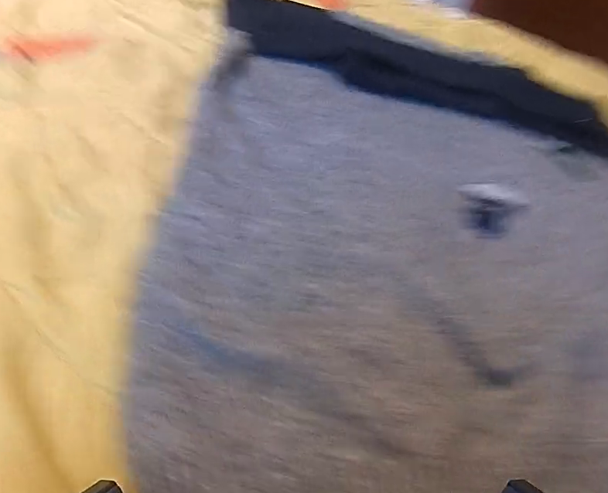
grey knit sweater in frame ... yes
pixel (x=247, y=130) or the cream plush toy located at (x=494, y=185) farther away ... can't see any cream plush toy
